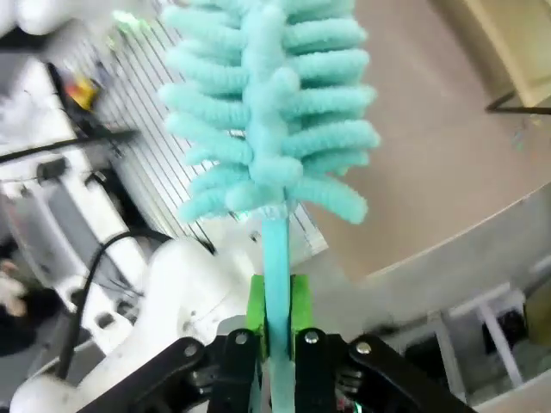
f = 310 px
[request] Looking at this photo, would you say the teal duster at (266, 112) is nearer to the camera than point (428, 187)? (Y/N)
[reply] Y
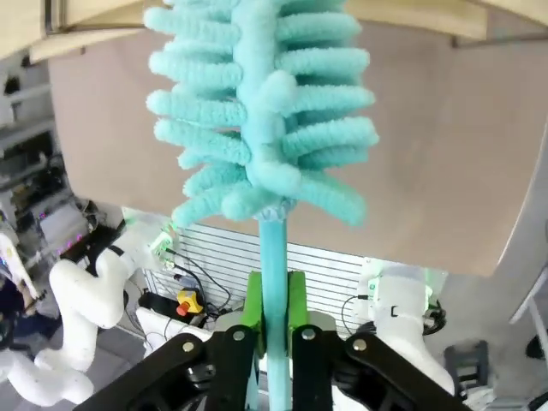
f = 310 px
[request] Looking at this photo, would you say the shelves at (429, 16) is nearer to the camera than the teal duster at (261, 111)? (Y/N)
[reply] N
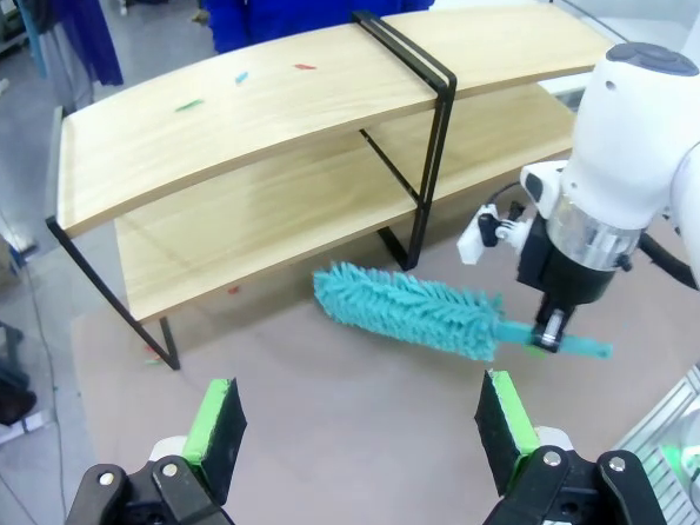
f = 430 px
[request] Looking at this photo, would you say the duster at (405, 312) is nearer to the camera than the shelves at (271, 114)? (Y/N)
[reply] N
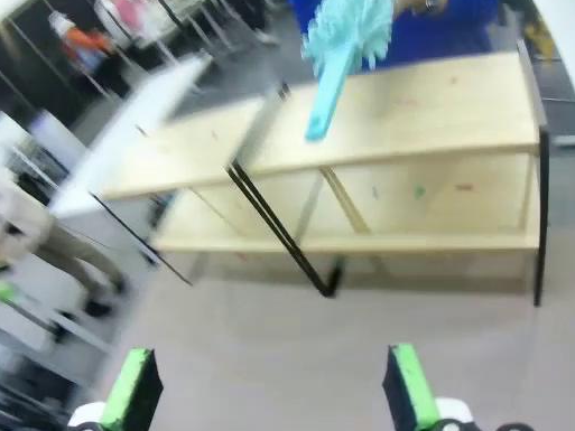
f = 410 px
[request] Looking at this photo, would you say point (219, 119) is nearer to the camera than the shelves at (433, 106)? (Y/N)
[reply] N
